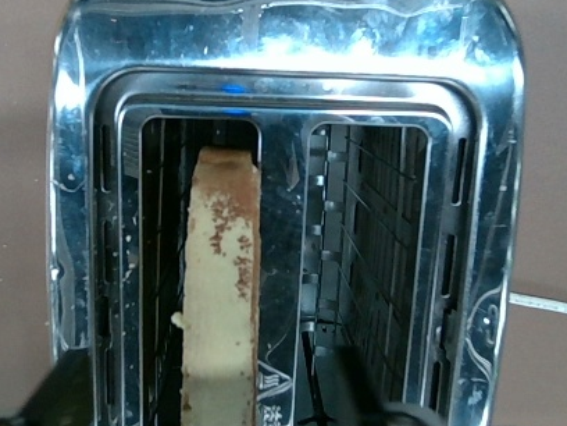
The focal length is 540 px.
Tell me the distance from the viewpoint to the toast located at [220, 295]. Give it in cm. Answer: 13.3 centimeters
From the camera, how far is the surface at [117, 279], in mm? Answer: 174 millimeters
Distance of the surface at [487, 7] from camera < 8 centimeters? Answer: no
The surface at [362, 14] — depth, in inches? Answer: 6.1 inches
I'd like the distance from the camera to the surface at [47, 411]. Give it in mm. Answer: 122 millimeters
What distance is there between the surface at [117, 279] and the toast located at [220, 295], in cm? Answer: 5.7 centimeters
